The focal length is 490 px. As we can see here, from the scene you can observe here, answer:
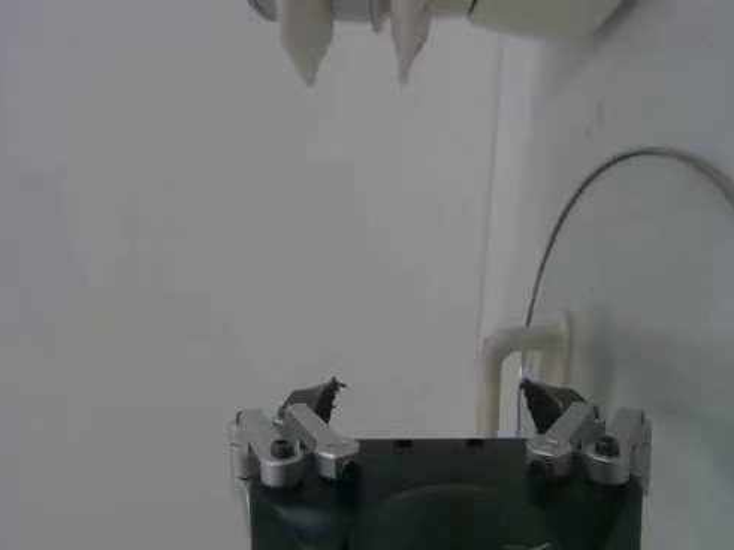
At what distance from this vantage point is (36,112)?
1.902 feet

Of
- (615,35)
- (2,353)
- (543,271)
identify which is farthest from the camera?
(2,353)

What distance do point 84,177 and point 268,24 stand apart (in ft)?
0.909

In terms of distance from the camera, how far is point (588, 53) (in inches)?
12.97

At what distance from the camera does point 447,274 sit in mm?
600

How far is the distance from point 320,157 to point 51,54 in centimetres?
32.3

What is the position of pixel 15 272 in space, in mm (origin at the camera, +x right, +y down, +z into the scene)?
(-385, -2, 568)

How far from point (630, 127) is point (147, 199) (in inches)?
20.05

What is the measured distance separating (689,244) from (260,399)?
0.486 m

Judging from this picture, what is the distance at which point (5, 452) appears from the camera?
0.560 metres

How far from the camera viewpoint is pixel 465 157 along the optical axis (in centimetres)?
60.4

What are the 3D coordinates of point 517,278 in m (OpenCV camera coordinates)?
(0.143, 0.003, 0.456)

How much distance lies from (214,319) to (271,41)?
33.6cm

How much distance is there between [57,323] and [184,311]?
0.445 feet

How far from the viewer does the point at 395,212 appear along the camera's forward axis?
596 millimetres

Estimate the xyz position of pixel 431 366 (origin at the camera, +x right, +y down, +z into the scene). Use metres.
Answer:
(0.080, 0.112, 0.598)

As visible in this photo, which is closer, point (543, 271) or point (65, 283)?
point (543, 271)

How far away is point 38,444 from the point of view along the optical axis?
22.16 inches

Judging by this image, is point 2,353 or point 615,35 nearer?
point 615,35

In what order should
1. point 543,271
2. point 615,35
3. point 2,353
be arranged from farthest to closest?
point 2,353, point 543,271, point 615,35

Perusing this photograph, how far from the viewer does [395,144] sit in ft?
1.965

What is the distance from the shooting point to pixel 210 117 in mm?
591

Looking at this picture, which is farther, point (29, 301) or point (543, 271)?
point (29, 301)
